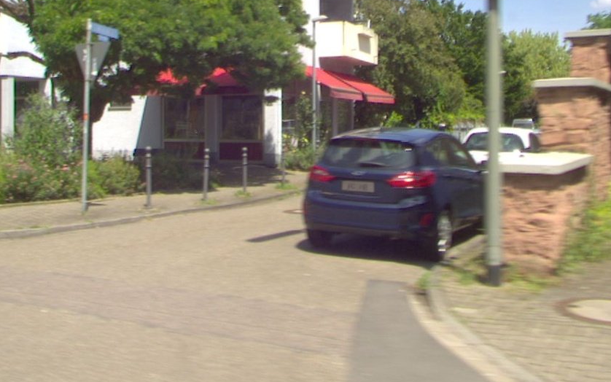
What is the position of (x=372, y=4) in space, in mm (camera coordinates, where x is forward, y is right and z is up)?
(33457, 3108, 8461)

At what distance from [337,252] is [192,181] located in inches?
326

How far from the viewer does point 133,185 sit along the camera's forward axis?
47.8 feet

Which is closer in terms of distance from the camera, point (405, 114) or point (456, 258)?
point (456, 258)

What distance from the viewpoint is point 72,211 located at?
11703mm

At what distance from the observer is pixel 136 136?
79.6 ft

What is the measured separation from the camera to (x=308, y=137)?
22397 millimetres

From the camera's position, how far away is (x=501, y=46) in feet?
167

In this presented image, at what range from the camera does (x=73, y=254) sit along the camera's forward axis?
8.37 m

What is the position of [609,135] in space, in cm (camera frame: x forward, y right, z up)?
(1072, 435, 80)

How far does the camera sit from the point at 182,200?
14443 millimetres

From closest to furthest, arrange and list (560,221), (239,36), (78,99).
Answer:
(560,221) < (78,99) < (239,36)

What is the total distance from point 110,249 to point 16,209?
3858mm

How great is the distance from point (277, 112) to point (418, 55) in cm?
931

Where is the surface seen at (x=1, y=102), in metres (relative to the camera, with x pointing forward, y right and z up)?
(26.29, -11.59, 3.21)

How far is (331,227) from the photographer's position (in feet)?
27.4

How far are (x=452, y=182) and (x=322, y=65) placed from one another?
59.8ft

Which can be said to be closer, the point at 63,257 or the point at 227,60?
the point at 63,257

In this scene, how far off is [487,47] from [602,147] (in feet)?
142

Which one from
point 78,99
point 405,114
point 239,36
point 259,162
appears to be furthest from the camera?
point 405,114

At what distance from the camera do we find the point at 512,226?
7.05 meters

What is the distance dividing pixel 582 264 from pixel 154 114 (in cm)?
1860
